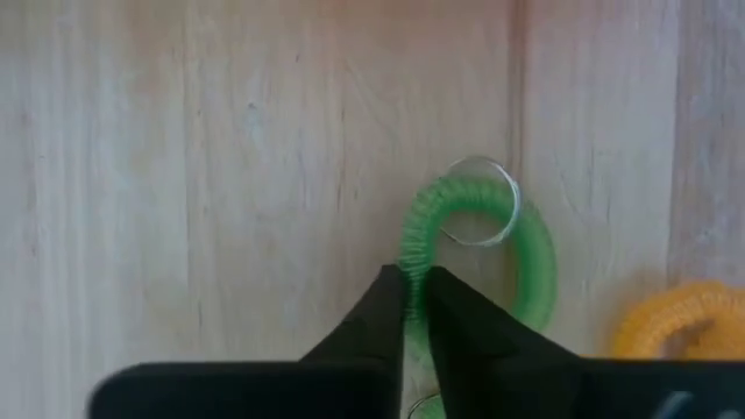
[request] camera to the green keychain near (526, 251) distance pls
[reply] The camera is separated from the green keychain near (526, 251) by 97 mm.
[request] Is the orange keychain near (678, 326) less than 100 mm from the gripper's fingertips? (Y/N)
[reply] Y
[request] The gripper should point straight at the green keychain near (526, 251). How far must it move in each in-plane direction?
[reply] You point straight at the green keychain near (526, 251) after moving 29 mm right and 13 mm up.
